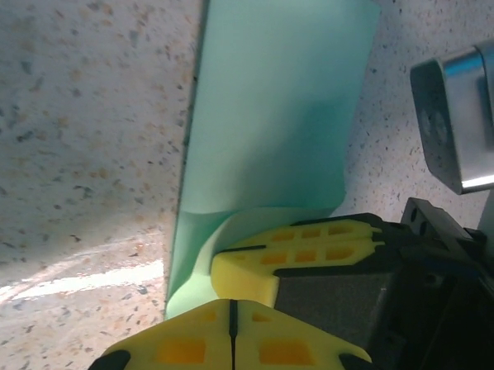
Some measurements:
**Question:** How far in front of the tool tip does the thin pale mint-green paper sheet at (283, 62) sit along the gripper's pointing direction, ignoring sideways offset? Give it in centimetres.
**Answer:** approximately 7.0 centimetres

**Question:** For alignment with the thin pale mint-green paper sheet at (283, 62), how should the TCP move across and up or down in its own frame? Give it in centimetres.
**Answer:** right: 1.9 centimetres, then up: 6.3 centimetres

